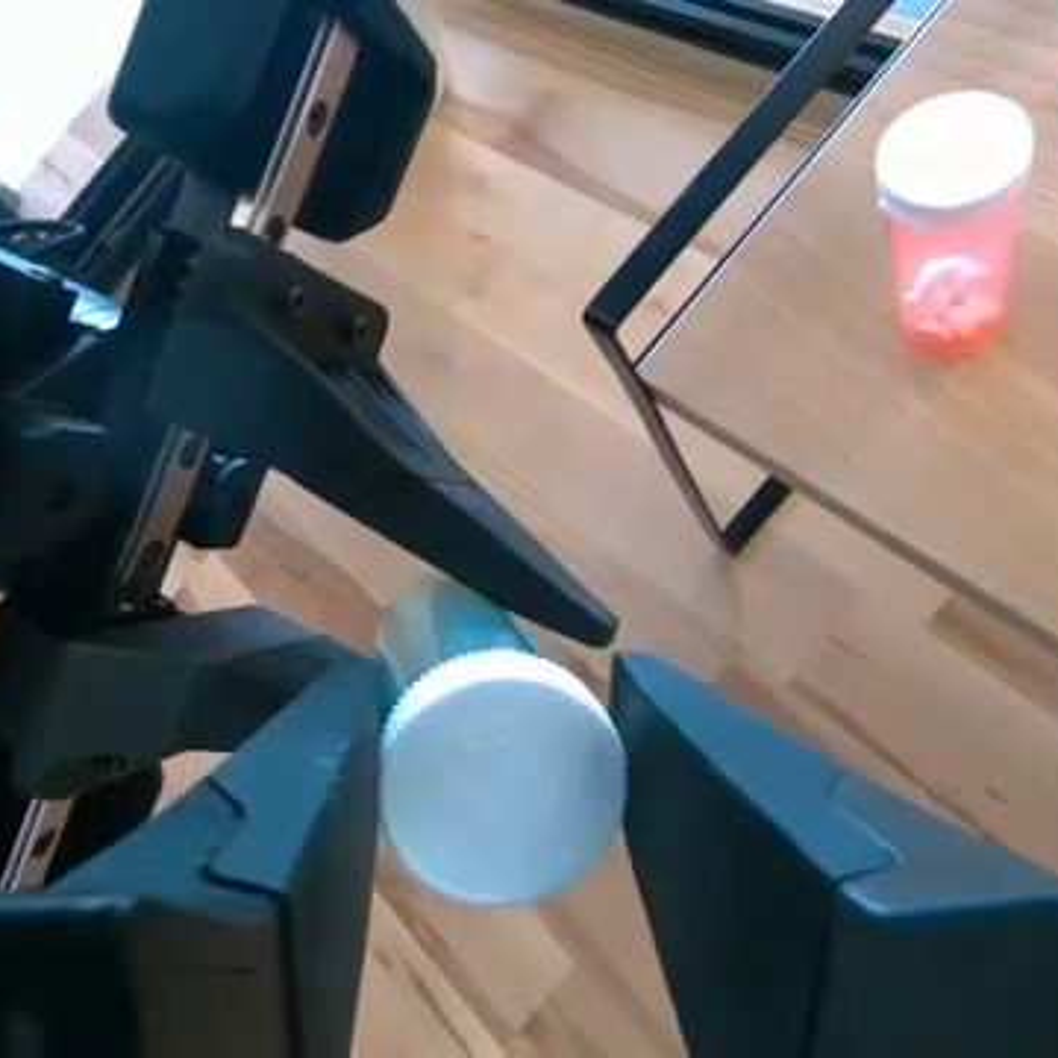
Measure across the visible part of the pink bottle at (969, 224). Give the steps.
Real size ~ 2.5 cm
Endpoints: (891, 224), (1018, 224)
Size in the image = 1018 - 891 = 127 px
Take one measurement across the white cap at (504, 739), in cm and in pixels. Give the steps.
Real size ~ 2.6 cm
Endpoints: (504, 650), (504, 903)
Size in the image = 903 - 650 = 253 px
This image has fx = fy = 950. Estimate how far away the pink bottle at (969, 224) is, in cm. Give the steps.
Distance from the camera = focal length * real size / size in the image = 950 * 2.5 / 127 = 18.7 cm
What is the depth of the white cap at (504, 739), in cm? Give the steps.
Distance from the camera = focal length * real size / size in the image = 950 * 2.6 / 253 = 9.8 cm
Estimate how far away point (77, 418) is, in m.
0.169
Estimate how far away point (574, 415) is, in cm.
44.8
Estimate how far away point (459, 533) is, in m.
0.155
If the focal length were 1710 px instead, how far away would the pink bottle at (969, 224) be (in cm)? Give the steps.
Distance from the camera = focal length * real size / size in the image = 1710 * 2.5 / 127 = 33.7 cm
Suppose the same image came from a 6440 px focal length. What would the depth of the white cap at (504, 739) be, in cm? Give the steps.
Distance from the camera = focal length * real size / size in the image = 6440 * 2.6 / 253 = 66.2 cm
